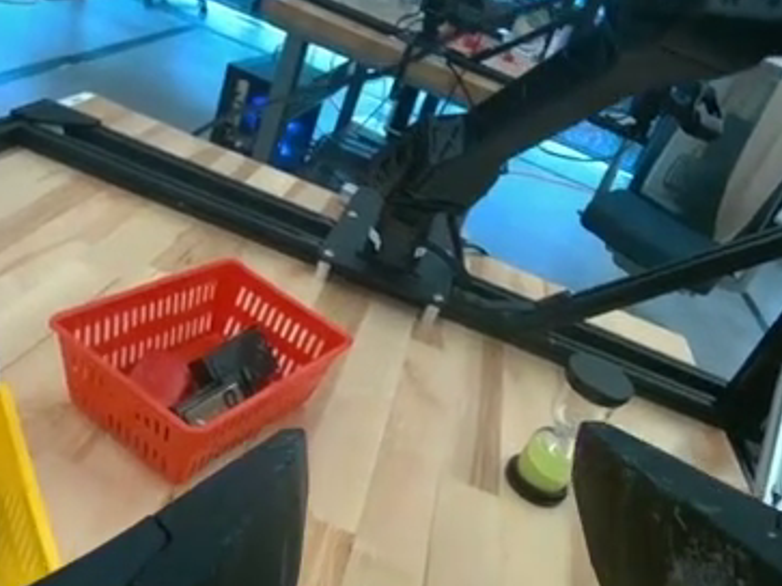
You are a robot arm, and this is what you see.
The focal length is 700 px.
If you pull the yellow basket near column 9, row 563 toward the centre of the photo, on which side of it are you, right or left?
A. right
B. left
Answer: A.
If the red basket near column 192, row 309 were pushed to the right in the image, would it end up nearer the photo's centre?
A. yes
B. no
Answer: A.
